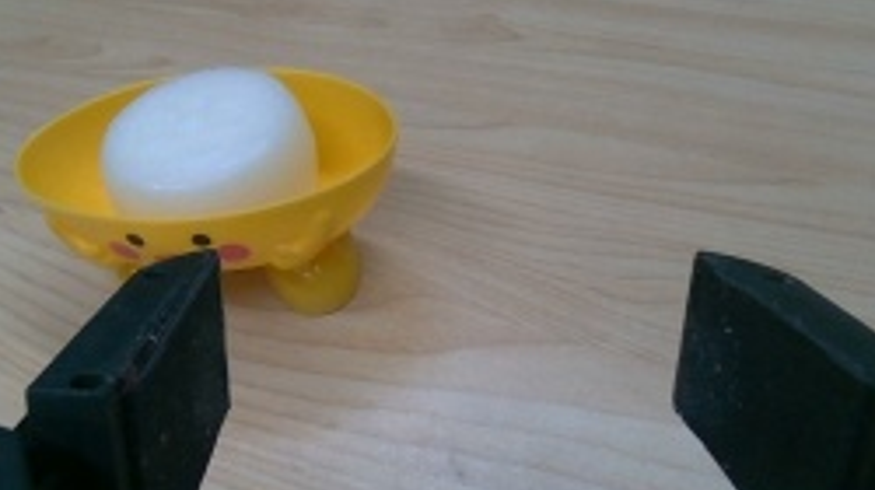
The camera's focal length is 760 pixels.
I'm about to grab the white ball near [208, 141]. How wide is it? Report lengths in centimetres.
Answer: I'd say 6 centimetres.
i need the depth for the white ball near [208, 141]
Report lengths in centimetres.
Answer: Looks like 23 centimetres.
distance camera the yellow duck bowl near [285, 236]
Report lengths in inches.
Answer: Somewhere near 9 inches.
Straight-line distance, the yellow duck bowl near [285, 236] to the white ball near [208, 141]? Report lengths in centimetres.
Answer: approx 4 centimetres
